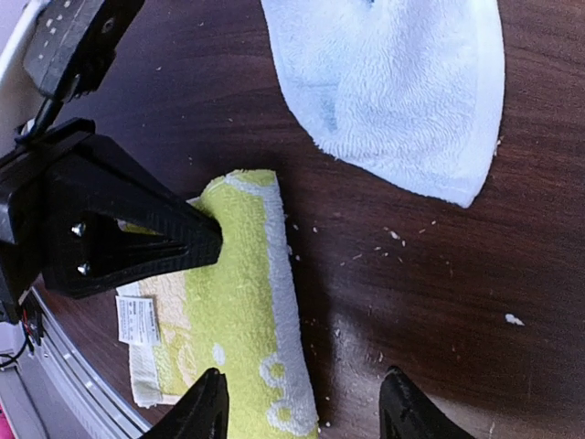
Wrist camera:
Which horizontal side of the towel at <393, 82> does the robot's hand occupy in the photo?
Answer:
left
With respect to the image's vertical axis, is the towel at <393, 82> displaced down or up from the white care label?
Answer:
up
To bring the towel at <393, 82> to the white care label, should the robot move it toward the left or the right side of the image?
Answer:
left
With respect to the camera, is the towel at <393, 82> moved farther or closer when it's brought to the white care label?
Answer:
farther
